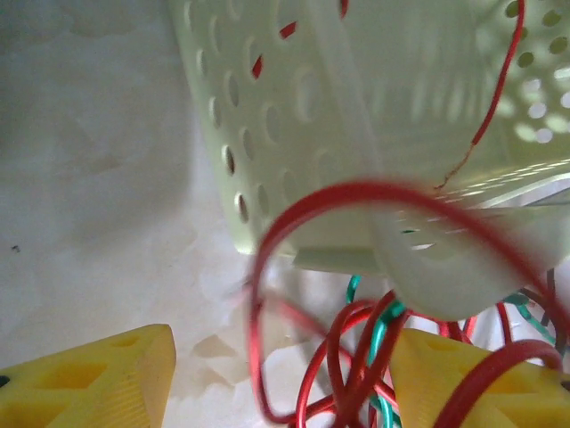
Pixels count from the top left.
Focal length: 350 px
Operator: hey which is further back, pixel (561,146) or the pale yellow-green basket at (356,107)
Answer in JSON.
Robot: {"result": "pixel (561,146)"}
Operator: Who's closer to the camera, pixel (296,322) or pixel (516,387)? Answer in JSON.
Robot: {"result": "pixel (516,387)"}
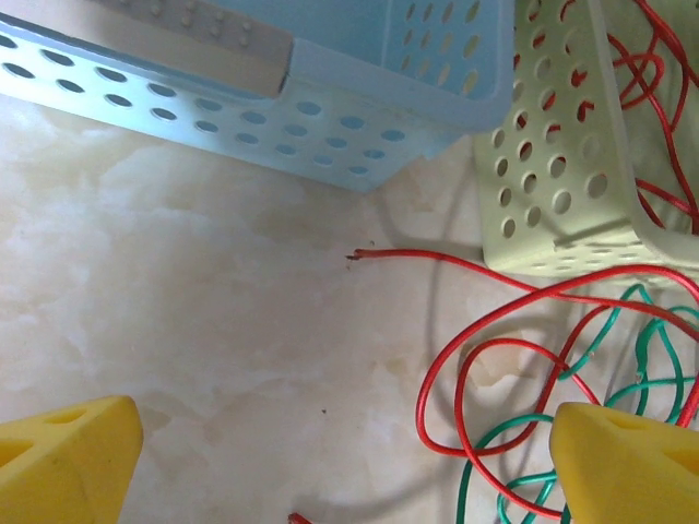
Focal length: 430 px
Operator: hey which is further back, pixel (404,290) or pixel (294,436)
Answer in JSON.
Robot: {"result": "pixel (404,290)"}
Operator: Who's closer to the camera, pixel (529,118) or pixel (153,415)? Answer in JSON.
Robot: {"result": "pixel (153,415)"}
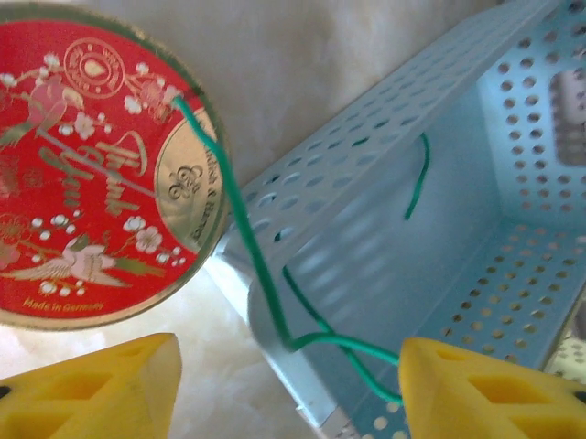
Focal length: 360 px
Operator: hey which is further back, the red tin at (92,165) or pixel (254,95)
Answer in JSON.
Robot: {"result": "pixel (254,95)"}
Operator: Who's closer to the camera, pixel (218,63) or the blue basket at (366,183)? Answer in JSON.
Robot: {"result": "blue basket at (366,183)"}
